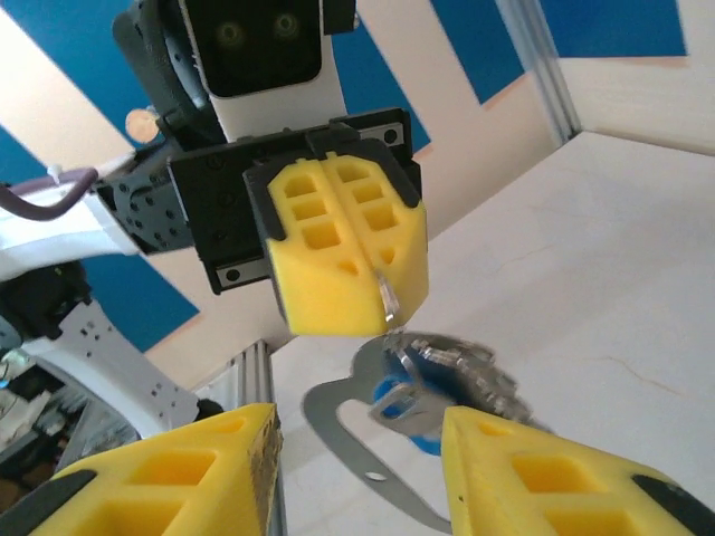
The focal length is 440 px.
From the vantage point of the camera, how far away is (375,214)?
0.14 m

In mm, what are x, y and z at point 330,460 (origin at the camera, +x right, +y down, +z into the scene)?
(-32, 244, 554)

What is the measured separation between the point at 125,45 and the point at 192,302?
2.148ft

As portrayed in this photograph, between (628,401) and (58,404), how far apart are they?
1.40 metres

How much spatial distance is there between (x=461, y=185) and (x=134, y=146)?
1.896 ft

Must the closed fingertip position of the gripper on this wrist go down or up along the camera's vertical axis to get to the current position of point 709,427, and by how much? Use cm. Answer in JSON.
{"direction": "down", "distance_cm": 9.6}

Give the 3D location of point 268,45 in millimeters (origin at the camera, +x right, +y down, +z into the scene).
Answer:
(-28, -72, 142)

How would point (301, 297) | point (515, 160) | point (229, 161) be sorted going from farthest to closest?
point (515, 160), point (229, 161), point (301, 297)

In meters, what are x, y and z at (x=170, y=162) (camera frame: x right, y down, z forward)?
(-0.066, -0.038, 0.156)

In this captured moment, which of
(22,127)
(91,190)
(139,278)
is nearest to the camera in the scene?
(91,190)

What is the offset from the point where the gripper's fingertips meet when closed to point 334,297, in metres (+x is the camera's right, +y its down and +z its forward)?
(-0.007, -0.025, 0.029)

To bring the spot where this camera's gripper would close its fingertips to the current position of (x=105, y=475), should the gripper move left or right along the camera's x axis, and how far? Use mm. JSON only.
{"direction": "left", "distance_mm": 37}

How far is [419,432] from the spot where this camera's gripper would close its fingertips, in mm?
46

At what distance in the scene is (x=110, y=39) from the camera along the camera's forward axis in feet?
2.06

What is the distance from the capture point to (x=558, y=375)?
1.520 feet

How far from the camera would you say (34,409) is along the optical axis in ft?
4.05

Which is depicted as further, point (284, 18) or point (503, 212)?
point (503, 212)

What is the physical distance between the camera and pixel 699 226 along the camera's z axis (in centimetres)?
49.8

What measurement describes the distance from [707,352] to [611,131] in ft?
1.57

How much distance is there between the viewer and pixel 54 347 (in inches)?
16.44

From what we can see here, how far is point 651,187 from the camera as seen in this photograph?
0.59 m

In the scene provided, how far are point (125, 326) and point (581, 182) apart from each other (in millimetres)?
829

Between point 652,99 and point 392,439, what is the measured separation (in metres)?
0.59

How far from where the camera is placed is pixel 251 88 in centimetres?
15.2

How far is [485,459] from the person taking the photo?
0.07 meters

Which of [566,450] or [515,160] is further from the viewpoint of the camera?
[515,160]

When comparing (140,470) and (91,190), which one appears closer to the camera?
(140,470)
